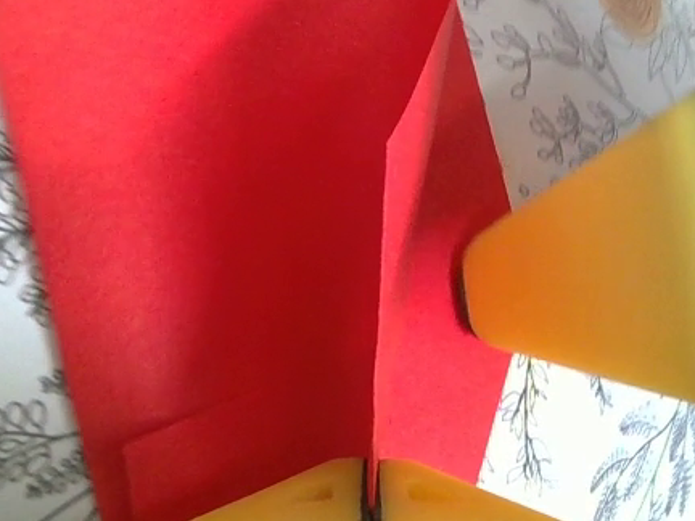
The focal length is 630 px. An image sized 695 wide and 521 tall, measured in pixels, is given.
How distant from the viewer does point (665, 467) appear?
157 mm

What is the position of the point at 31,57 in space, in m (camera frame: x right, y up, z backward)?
(-0.042, 0.027, -0.084)

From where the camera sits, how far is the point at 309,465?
9.8 cm

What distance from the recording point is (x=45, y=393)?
8.0 cm

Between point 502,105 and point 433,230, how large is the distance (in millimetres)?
40

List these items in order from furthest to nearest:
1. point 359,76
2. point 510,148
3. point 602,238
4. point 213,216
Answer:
point 510,148, point 359,76, point 213,216, point 602,238

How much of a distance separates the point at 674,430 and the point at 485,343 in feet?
0.247

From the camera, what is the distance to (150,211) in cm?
9.0

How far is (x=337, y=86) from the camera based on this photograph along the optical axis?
0.114 meters

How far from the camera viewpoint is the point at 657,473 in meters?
0.154

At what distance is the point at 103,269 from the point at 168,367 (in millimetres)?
16

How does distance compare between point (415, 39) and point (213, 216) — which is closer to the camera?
point (213, 216)

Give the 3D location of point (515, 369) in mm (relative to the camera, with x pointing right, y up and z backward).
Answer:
(35, -23, -131)

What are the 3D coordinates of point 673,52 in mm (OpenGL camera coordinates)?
(104, 66, -196)

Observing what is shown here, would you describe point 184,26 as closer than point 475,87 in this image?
Yes

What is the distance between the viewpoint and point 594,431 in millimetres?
142

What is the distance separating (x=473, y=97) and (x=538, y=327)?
6.3 cm

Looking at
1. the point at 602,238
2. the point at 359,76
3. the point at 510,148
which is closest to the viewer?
the point at 602,238

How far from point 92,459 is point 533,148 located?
4.43 inches

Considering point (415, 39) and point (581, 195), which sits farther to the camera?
point (415, 39)

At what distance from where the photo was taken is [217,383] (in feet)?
0.304

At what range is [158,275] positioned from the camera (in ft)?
0.294
